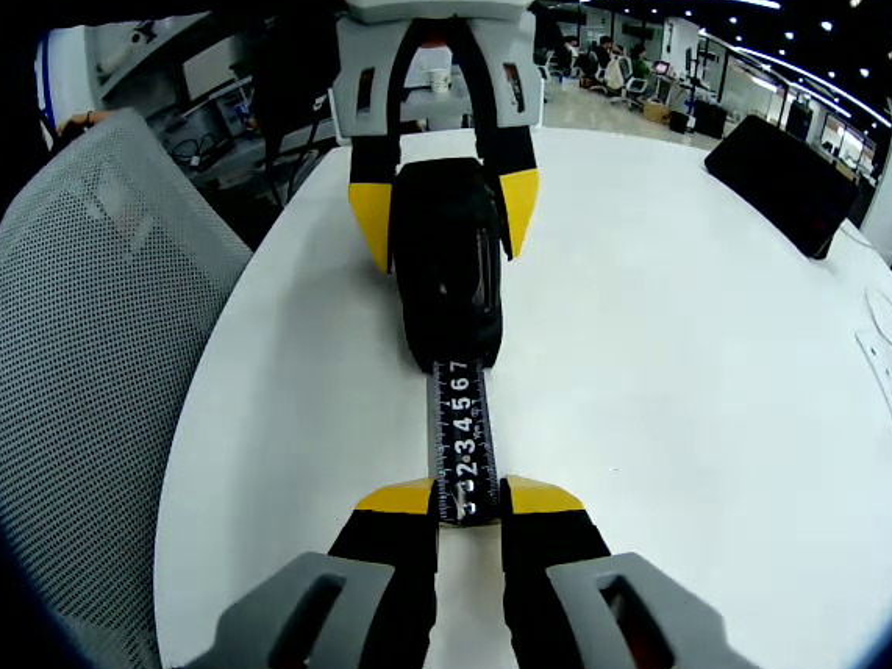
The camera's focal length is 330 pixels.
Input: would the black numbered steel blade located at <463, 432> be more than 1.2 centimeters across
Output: Yes
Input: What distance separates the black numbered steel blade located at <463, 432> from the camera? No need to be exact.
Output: 13 centimeters from the camera.
